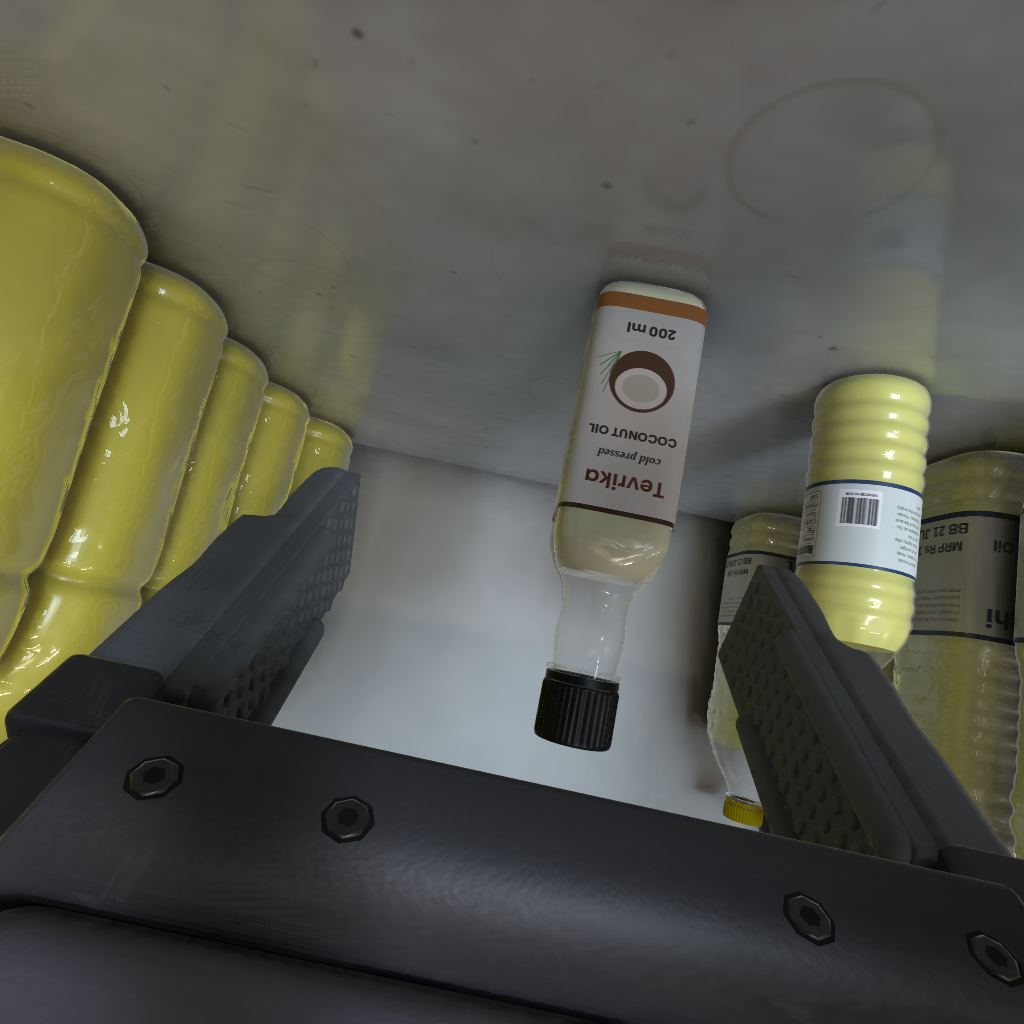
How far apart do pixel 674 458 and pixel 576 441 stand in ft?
0.12

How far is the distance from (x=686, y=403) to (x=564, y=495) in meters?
0.06

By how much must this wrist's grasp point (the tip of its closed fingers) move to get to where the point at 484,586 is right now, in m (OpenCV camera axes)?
(-0.036, 0.059, 0.459)

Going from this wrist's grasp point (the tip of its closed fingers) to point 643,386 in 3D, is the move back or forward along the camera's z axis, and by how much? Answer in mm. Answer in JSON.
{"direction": "forward", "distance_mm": 85}

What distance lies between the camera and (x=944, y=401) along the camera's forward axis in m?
0.29

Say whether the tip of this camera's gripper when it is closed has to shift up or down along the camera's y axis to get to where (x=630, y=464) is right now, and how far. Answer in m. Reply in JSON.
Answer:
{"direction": "up", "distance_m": 0.031}

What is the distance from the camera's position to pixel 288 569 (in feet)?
0.35

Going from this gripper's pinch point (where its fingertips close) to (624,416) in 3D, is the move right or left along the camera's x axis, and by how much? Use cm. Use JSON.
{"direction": "right", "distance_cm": 3.4}

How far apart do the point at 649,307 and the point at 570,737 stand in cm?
16.4

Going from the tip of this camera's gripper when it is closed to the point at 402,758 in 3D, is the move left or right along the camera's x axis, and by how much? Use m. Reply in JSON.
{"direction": "left", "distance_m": 0.020}

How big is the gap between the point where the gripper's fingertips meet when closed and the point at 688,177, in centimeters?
13.0

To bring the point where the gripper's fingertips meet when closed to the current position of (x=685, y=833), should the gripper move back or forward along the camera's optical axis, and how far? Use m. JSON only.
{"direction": "back", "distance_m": 0.090}

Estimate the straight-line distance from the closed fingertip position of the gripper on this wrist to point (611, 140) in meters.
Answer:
0.13

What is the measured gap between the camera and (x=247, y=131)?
0.689ft

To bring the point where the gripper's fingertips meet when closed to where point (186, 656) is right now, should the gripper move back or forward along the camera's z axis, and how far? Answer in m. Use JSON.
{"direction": "back", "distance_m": 0.069}

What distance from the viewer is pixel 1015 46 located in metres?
0.14

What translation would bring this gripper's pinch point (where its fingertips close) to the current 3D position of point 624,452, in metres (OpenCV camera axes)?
(0.033, -0.036, 0.080)

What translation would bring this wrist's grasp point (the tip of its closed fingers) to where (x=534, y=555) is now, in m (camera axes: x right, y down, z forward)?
(0.014, 0.030, 0.467)

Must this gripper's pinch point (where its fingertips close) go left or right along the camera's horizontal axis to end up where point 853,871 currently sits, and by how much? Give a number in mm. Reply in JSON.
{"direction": "right", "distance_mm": 26}

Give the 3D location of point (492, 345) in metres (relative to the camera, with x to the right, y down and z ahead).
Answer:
(-0.010, -0.089, 0.334)
